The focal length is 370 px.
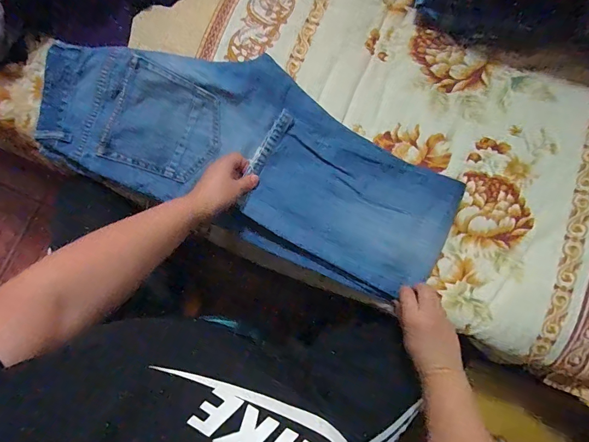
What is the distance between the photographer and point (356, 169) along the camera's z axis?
1.867ft

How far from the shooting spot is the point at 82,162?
20.74 inches

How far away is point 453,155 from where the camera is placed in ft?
1.93

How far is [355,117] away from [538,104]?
275 millimetres

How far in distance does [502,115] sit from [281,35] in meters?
0.36

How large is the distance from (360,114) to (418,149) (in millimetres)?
103

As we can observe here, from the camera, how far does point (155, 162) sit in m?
0.54

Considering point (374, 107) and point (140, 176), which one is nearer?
point (140, 176)

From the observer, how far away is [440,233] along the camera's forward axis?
21.86 inches

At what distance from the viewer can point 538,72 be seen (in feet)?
2.03

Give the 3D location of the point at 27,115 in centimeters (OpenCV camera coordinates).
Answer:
(-42.4, -16.8, 55.2)

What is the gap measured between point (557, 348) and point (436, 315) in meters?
0.19

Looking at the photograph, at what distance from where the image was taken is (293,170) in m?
0.55

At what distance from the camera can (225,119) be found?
0.55 metres

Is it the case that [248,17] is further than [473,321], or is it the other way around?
[248,17]

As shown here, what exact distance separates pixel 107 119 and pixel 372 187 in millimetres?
404

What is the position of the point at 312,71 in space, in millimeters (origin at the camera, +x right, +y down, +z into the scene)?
(27, -239, 601)

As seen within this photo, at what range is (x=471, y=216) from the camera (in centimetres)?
56.6

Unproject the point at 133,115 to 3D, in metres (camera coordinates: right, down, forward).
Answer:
(-0.238, -0.157, 0.531)

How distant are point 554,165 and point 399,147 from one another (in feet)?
0.73
